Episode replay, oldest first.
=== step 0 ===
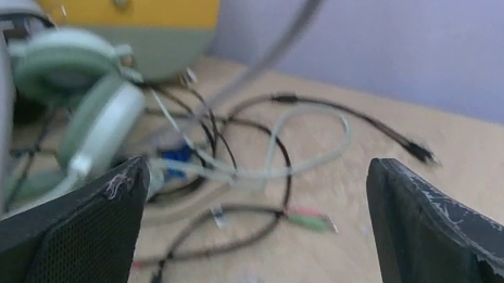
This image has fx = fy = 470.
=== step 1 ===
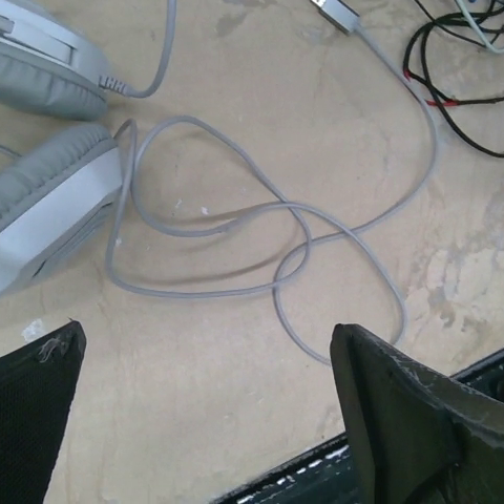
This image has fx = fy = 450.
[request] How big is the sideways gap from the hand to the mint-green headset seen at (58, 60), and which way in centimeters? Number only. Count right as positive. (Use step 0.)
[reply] -19.8
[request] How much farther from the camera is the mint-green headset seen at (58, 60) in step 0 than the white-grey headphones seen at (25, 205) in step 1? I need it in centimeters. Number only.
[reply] 19.0
